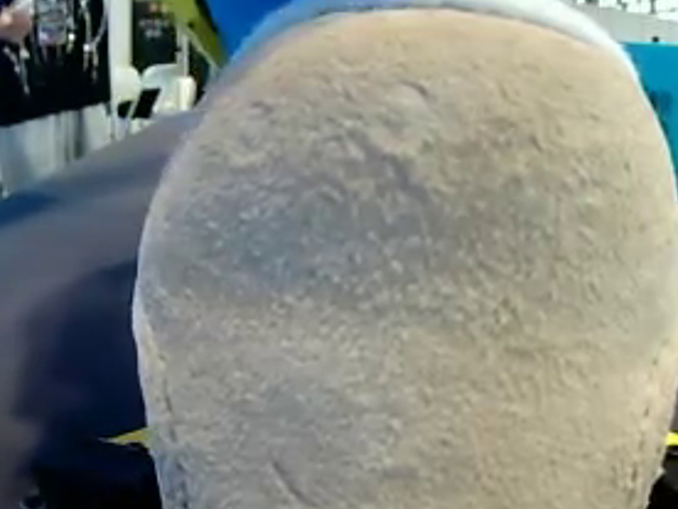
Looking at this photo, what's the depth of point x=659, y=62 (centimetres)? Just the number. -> 40.6
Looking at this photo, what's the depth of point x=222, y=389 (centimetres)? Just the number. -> 5.2
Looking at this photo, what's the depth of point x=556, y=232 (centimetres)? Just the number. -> 4.6
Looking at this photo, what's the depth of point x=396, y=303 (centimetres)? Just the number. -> 4.7
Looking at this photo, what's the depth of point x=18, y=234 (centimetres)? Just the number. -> 33.4
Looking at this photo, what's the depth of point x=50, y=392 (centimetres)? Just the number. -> 17.6
